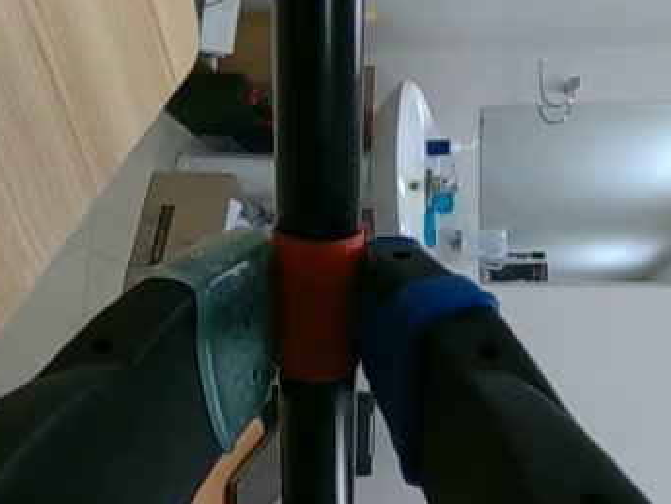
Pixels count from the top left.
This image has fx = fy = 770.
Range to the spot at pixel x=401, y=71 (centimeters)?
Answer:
Roughly 260.5 centimeters.
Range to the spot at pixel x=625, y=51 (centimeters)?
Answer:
Roughly 242.2 centimeters.
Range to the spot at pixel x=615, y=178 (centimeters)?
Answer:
Roughly 239.6 centimeters.
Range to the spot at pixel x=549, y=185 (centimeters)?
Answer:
Roughly 244.1 centimeters.
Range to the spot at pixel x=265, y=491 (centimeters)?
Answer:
Roughly 77.7 centimeters.
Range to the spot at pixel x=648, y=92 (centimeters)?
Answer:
Roughly 239.0 centimeters.
